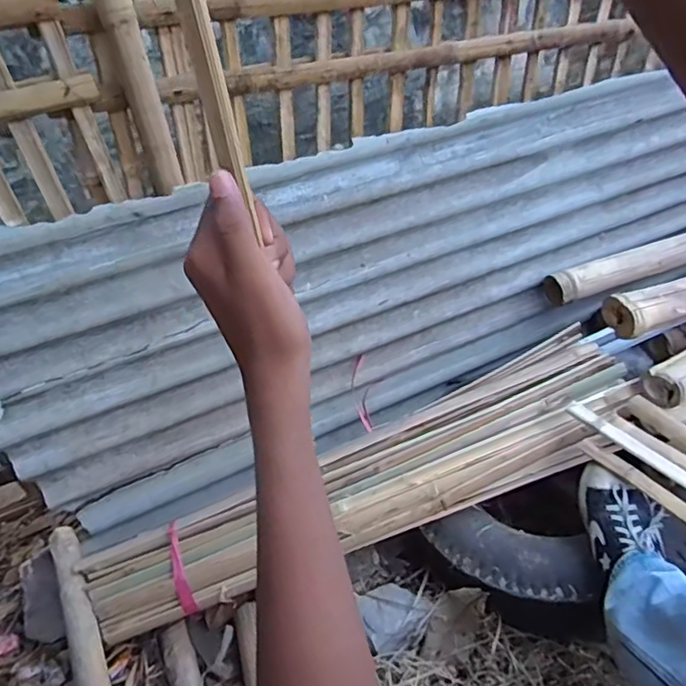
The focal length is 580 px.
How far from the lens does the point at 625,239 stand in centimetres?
130.4

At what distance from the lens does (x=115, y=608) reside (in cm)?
93.2

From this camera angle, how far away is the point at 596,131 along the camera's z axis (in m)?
1.106

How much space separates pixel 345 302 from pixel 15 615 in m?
0.832

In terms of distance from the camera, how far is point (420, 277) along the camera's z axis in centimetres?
113.5

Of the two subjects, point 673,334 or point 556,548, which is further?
point 673,334

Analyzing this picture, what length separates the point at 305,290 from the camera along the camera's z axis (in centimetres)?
103.9

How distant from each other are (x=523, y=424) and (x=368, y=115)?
67.4cm

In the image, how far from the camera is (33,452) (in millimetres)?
945

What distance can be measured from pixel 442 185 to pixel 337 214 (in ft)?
0.710

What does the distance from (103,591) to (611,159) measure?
1.219 metres

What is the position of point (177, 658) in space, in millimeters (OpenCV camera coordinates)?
(-271, 517, 948)

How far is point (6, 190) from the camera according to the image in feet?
3.113

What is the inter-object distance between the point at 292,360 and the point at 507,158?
0.917m

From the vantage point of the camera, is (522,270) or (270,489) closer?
(270,489)

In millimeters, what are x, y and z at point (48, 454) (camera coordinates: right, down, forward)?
(-491, 186, 962)

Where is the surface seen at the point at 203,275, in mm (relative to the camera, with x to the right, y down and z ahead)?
(-78, -38, 322)

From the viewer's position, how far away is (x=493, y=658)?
3.003ft

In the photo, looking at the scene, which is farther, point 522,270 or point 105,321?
point 522,270

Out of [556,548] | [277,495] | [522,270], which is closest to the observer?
[277,495]

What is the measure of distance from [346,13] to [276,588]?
40.97 inches

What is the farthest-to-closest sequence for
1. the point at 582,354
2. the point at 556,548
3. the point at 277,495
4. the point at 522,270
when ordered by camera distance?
the point at 522,270 → the point at 582,354 → the point at 556,548 → the point at 277,495

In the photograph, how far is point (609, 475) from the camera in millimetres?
863
